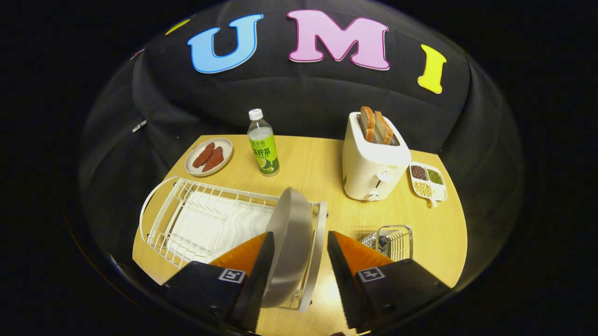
From the viewpoint of this photo, the table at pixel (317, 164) is 45.9 cm away.
From the image, the width of the bottle is estimated at 5.5 cm.
When the dish rack and the toaster are compared by distance to the camera, the closer is the toaster.
